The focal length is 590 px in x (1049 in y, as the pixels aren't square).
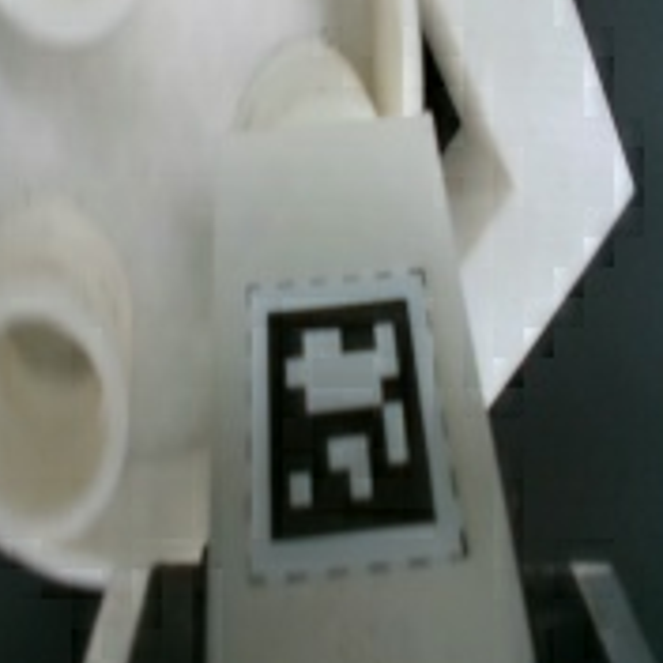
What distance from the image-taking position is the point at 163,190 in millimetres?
130

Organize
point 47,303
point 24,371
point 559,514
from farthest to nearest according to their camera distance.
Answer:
point 559,514 > point 24,371 > point 47,303

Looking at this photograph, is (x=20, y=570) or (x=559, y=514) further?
(x=559, y=514)

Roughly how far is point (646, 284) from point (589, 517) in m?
0.043

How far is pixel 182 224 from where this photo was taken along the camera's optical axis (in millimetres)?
132

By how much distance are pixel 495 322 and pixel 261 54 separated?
2.33 inches

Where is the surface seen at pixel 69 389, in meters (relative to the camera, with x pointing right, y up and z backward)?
(-0.061, -0.008, -0.137)

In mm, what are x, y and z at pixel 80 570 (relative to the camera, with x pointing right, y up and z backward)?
(-53, -29, -127)

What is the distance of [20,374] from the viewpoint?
0.134m

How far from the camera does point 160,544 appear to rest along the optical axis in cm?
13.4

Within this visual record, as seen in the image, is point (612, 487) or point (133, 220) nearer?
point (133, 220)

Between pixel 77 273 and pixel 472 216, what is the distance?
0.267 ft

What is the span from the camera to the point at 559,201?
124mm

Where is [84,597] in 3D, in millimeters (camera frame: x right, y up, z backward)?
(-65, -39, -158)

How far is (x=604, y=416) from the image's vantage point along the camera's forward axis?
177 millimetres

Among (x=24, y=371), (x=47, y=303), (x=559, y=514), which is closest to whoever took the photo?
(x=47, y=303)

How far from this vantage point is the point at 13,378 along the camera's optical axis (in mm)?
132

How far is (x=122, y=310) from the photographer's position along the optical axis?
129 millimetres

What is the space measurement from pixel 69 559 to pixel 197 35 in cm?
6.8

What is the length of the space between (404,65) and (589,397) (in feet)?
0.314

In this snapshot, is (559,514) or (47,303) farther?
(559,514)

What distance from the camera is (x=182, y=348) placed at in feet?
0.455

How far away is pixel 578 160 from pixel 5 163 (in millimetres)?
119
